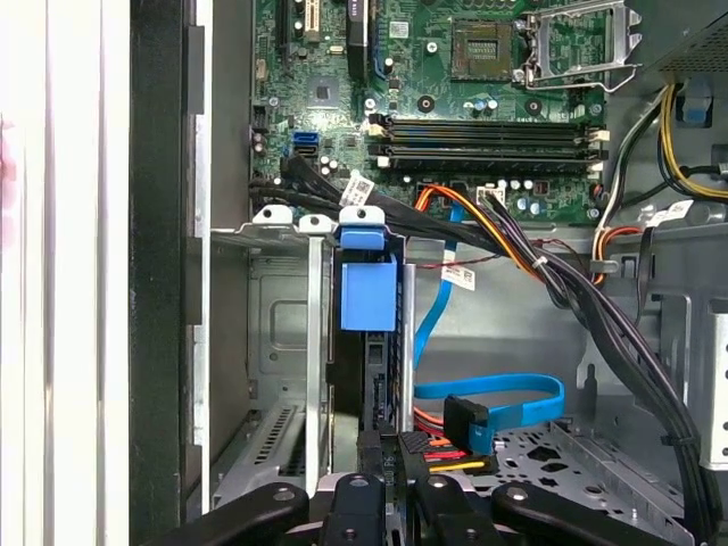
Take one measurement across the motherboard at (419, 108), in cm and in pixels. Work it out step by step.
Real size ≈ 24.6 cm
Edge pixels: (252, 105), (604, 113)
Size in pixels = √((604 - 252)² + (113 - 105)²) = 352 px
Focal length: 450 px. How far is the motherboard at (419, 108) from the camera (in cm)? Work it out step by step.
Distance = focal length × real size / size in pixels = 450 × 24.6 / 352 = 31.4 cm
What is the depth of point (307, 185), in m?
0.264
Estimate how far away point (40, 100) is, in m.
0.336
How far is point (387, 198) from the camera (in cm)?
24.8
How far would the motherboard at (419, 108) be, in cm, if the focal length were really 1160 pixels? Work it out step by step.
Distance = focal length × real size / size in pixels = 1160 × 24.6 / 352 = 81.1 cm
